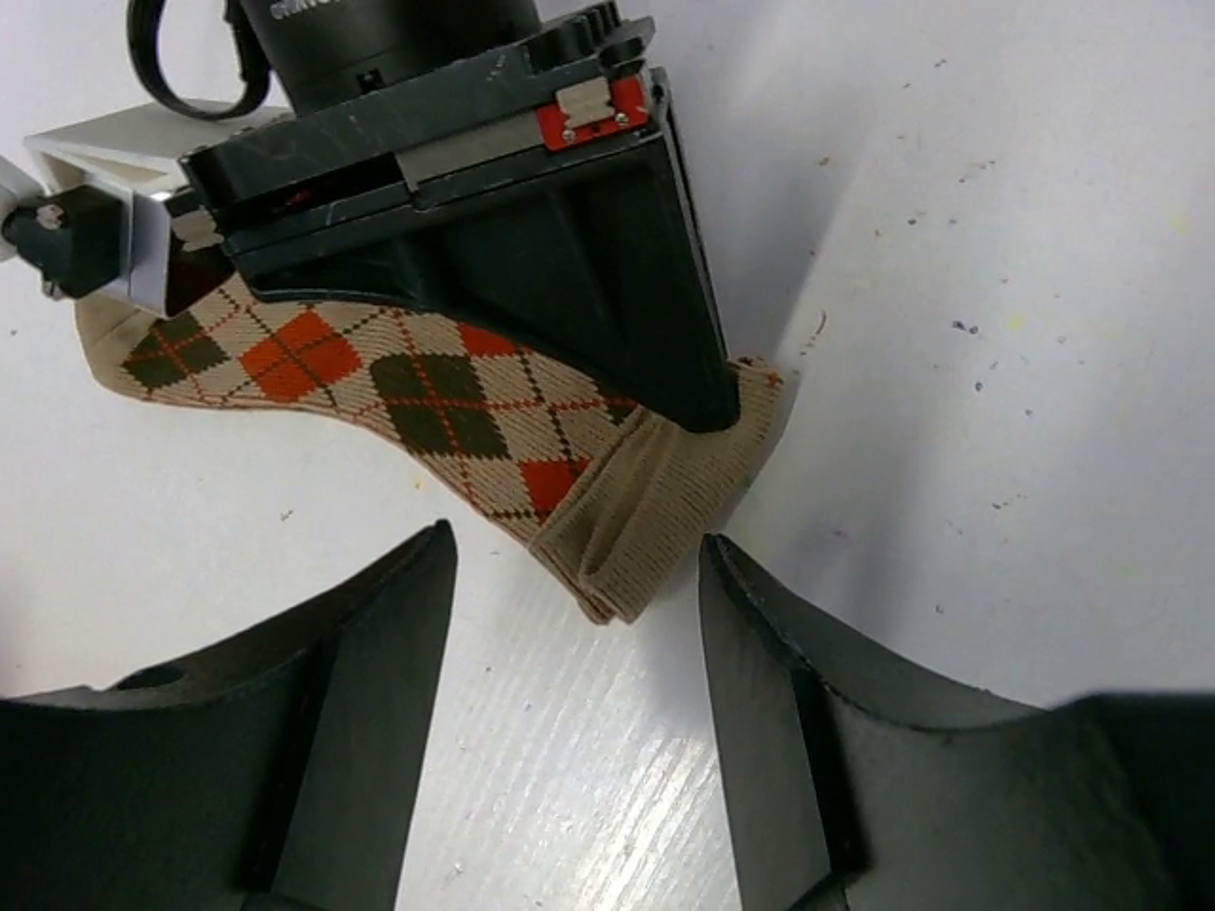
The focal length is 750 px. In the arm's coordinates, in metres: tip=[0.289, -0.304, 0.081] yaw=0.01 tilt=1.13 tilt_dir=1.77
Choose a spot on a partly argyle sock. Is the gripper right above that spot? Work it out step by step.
Partly argyle sock: at (593, 479)
Spot straight below the gripper: (659, 568)
Error right in the picture ≈ -0.019 m
Error up in the picture ≈ 0.025 m
Picture right, in the arm's axes = (cos(yaw), sin(yaw)) = (cos(0.01), sin(0.01)) = (1.000, 0.010)
Picture up, in the arm's axes = (-sin(yaw), cos(yaw)) = (-0.010, 1.000)
Move = error right × picture right + error up × picture up = -0.019 × (1.000, 0.010) + 0.025 × (-0.010, 1.000) = (-0.019, 0.025) m
Goal = tip + move = (0.289, -0.304) + (-0.019, 0.025) = (0.270, -0.279) m
Distance to move = √((-0.019)² + 0.025²) = 0.031 m
Lined up (within 0.02 m)? 0.031 ≥ 0.02, so no
